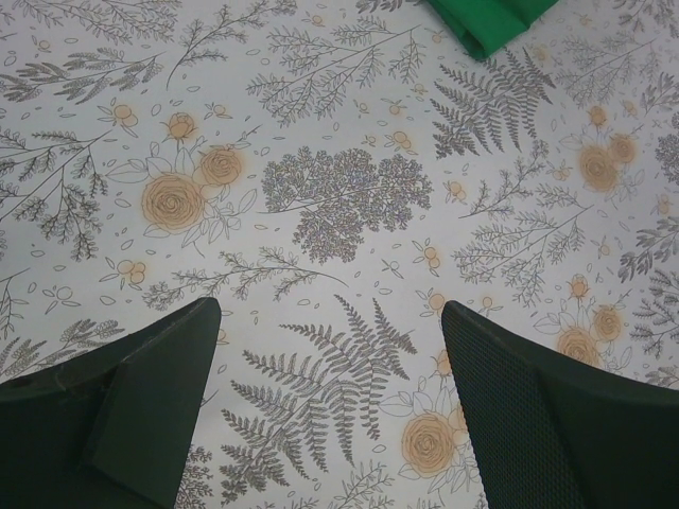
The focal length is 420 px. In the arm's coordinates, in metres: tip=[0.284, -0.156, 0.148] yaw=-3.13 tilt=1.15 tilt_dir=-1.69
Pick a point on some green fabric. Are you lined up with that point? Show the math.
Green fabric: pixel (484, 25)
Where the gripper would land if lowered straight down: (274, 335)
Offset right in the image: about 0.166 m
Offset up in the image: about 0.262 m
Image right, in the arm's axes = (cos(yaw), sin(yaw)) = (cos(-3.13), sin(-3.13)) = (-1.000, -0.012)
Image up, in the arm's axes = (-sin(yaw), cos(yaw)) = (0.012, -1.000)
Move = offset right * image right + offset up * image up = 0.166 * (-1.000, -0.012) + 0.262 * (0.012, -1.000) = (-0.163, -0.264) m
New position = tip + move = (0.284, -0.156) + (-0.163, -0.264) = (0.121, -0.420) m
Distance to move = sqrt((-0.163)^2 + (-0.264)^2) = 0.310 m
Lined up (within 0.02 m)? 0.310 >= 0.02, so no
